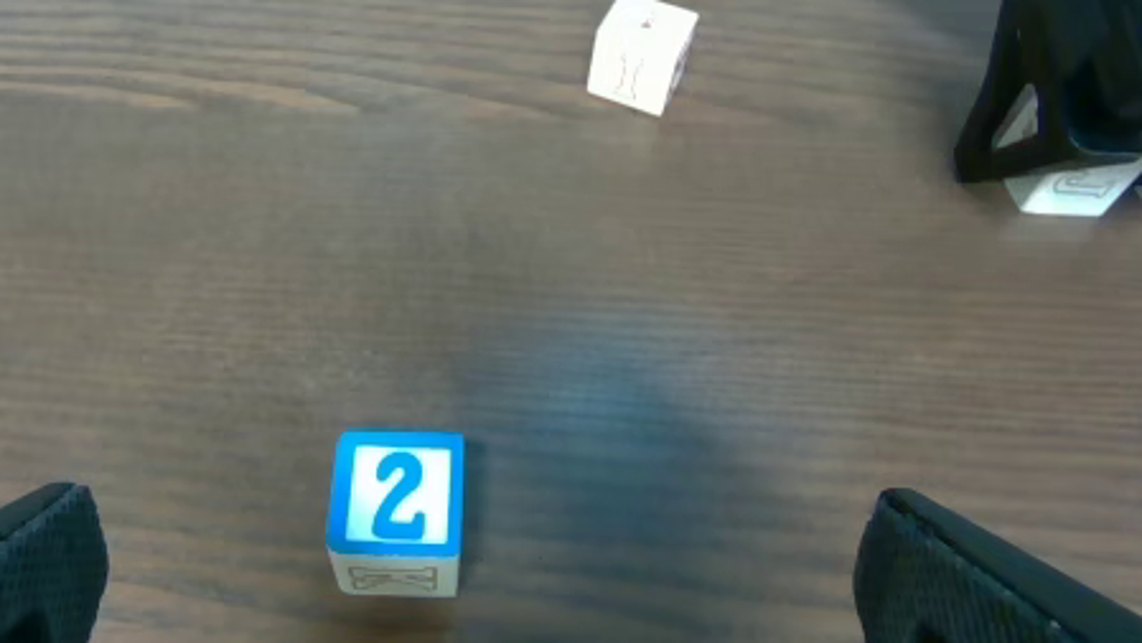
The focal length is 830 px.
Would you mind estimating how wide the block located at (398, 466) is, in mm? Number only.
29
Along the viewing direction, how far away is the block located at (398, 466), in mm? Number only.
190
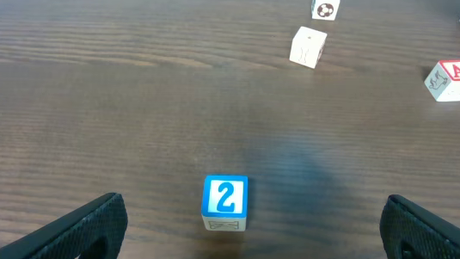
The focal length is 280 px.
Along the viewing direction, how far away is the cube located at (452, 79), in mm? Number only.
267
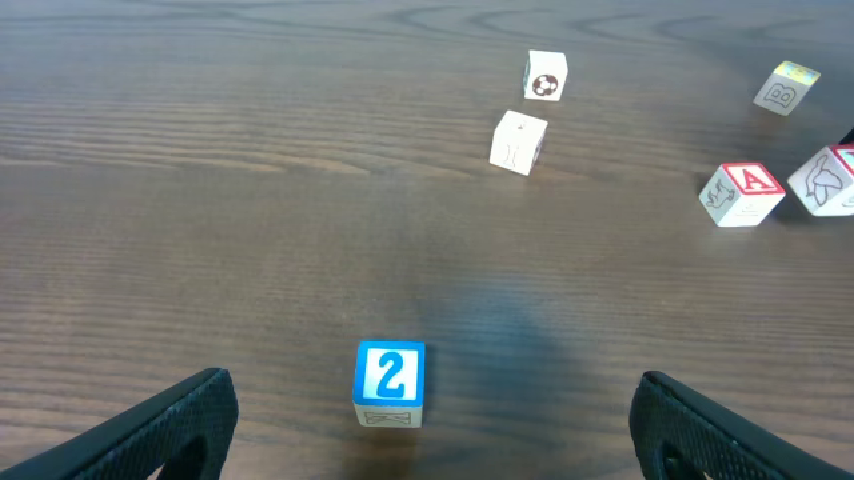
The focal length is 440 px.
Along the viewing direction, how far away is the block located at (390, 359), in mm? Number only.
190
